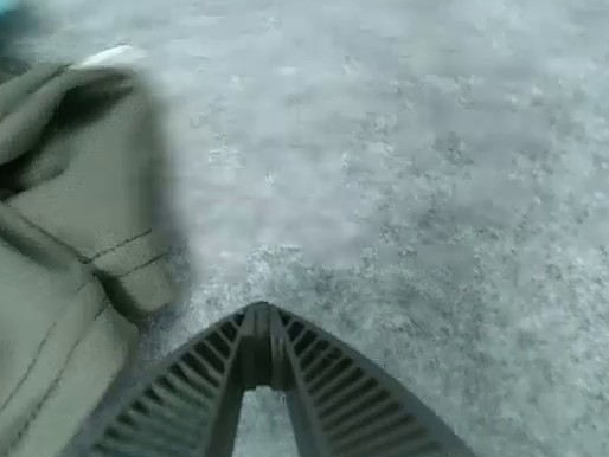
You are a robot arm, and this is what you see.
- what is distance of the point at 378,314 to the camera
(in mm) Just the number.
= 156
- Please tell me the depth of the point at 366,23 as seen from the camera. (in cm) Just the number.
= 18.4
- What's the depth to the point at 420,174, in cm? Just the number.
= 16.8
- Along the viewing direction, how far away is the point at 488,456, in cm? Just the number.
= 14.5
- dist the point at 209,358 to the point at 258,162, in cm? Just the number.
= 7.5
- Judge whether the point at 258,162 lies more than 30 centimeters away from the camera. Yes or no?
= No
